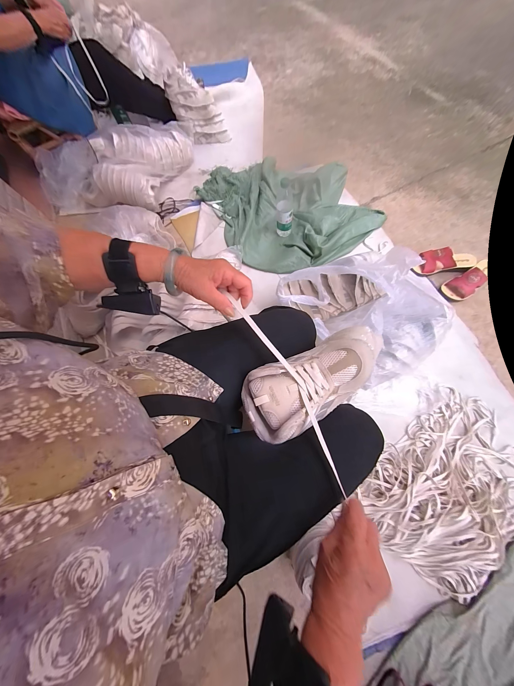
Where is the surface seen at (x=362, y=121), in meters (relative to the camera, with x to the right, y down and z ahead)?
(0.561, -1.180, 1.194)

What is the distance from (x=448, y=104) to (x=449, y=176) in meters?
0.605

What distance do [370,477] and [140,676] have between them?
2.196 feet

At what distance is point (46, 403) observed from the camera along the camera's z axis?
16.0cm

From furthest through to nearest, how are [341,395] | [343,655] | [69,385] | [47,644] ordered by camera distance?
[341,395]
[343,655]
[69,385]
[47,644]

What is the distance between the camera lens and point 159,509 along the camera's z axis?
0.588 ft

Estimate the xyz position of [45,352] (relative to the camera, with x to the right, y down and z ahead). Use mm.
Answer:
(-178, 8, 188)

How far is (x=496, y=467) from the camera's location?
2.143ft

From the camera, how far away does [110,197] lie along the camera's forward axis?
1001 mm

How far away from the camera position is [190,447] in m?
0.264

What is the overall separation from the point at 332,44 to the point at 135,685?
261.1cm

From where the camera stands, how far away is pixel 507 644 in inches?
21.38

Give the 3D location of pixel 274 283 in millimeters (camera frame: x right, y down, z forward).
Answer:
(70, -236, 892)

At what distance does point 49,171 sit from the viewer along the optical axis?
1062 millimetres

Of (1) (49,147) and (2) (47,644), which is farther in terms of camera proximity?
(1) (49,147)

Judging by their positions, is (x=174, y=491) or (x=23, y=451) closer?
(x=23, y=451)

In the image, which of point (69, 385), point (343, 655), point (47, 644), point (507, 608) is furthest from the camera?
point (507, 608)

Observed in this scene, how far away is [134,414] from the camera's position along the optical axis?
21.1 centimetres

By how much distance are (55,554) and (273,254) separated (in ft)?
3.120

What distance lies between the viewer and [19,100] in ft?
3.017

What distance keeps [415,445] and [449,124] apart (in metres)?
1.614

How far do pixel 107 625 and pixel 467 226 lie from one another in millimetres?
1426

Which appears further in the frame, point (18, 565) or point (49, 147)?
point (49, 147)
